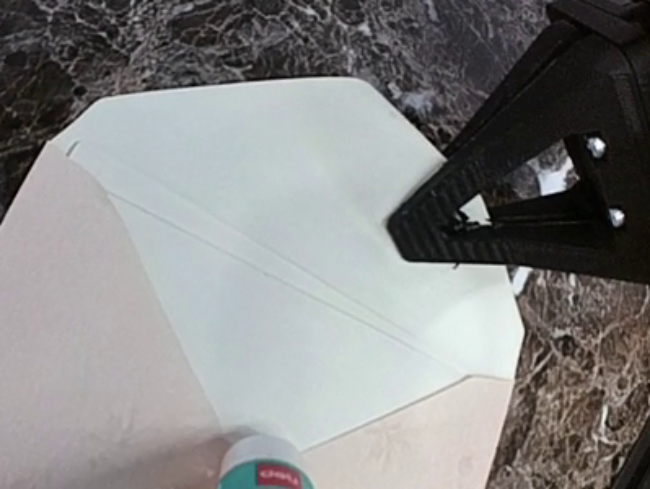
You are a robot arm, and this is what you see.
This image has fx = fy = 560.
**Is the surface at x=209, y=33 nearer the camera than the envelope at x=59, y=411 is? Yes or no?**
no

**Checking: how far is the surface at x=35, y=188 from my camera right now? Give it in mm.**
around 125 millimeters

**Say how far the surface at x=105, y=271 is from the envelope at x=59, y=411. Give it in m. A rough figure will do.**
around 0.04 meters

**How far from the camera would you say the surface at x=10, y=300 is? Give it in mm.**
around 117 millimeters

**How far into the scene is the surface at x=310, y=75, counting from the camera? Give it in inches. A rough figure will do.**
around 7 inches

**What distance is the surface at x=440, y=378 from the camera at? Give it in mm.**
around 165 millimeters

